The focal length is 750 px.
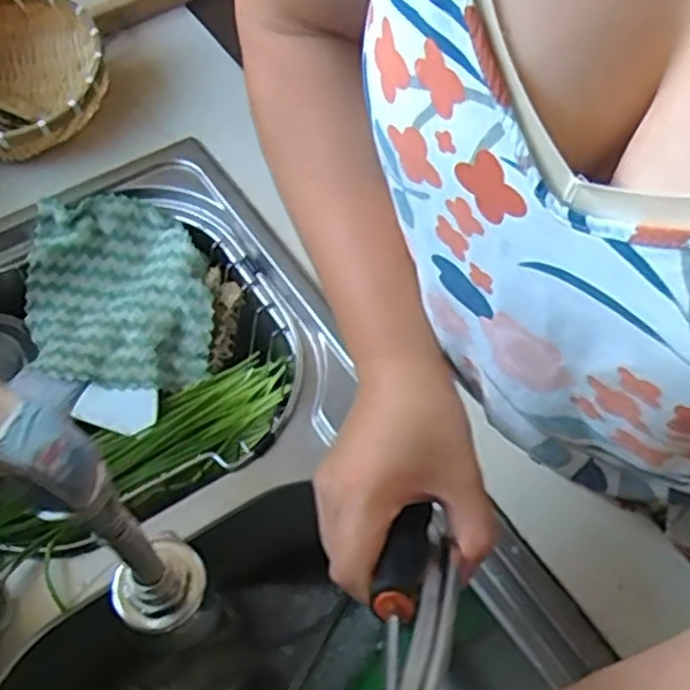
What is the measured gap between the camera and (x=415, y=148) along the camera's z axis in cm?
28.5

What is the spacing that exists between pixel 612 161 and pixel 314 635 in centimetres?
49.0

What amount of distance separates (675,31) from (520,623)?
378mm

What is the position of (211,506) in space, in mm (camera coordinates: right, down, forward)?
(-93, 112, 522)

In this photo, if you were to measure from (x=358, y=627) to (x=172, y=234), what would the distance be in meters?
0.36

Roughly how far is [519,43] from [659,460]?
18.2 centimetres

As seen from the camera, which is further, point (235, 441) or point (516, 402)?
point (235, 441)

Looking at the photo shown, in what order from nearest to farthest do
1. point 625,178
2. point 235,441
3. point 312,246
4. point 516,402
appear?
point 625,178 → point 516,402 → point 312,246 → point 235,441

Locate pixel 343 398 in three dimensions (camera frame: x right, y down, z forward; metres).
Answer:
(-0.002, 0.040, 0.562)

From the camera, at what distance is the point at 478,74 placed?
0.25m

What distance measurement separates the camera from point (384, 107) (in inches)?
11.40

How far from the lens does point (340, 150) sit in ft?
1.24

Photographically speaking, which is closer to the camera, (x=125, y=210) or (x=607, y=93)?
(x=607, y=93)

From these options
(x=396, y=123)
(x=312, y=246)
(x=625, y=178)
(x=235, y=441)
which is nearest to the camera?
(x=625, y=178)

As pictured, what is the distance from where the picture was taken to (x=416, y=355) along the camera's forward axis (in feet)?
1.22

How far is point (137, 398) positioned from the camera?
24.04 inches

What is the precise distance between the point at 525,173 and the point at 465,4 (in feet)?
0.18

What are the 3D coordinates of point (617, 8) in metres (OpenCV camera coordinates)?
(0.079, -0.098, 0.224)

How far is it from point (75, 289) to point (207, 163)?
0.530 ft

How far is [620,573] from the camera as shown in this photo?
49.2 centimetres

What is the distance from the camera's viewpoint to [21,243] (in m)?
0.63

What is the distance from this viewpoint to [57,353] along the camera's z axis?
0.61 metres

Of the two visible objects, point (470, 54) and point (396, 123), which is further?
point (396, 123)
